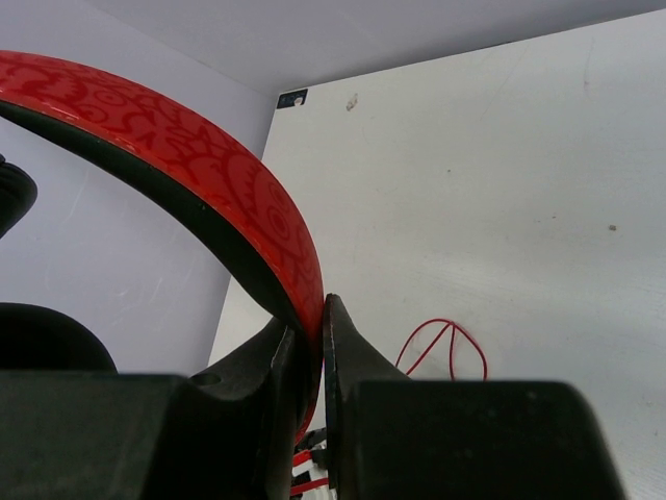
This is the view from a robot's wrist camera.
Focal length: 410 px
The scene depth at the surface at <139, 200> is 31.9 inches.
The scene depth at the surface at <489, 24> is 19.8 inches.
The scene depth at the surface at <264, 20> is 25.1 inches.
The scene depth at the surface at <287, 240> is 4.2 inches.
The scene depth at the surface at <321, 18> is 23.3 inches.
The scene depth at the surface at <375, 221> is 24.6 inches.
